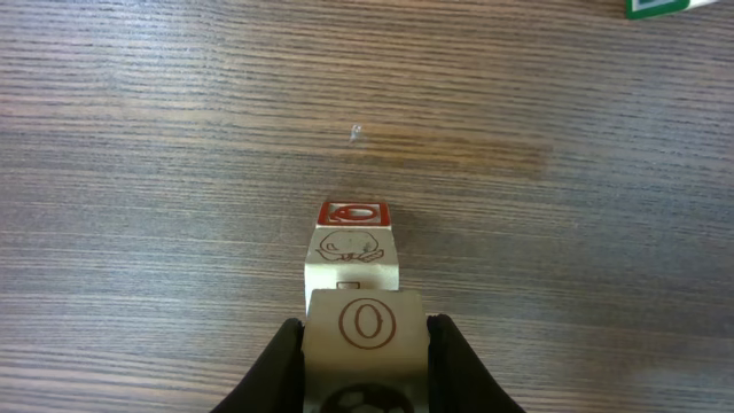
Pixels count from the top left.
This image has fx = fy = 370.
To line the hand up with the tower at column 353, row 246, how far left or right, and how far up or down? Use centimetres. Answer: 0.4 left, then 0.3 up
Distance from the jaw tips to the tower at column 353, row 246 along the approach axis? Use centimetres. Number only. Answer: 3.9
